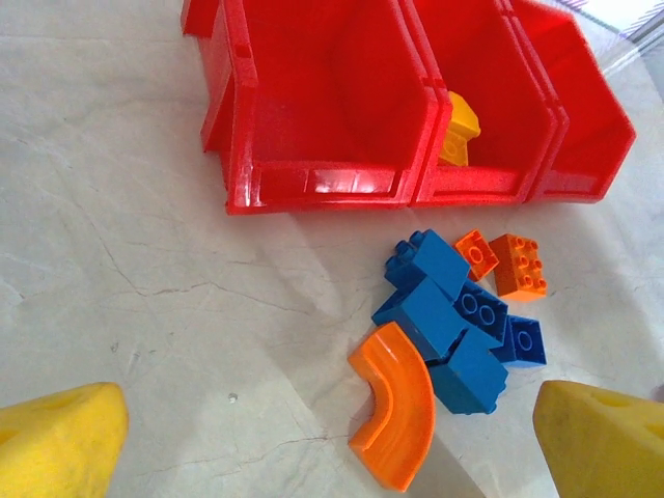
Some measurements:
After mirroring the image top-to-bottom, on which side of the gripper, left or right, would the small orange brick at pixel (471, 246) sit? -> right
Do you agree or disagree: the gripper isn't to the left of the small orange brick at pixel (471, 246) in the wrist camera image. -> disagree
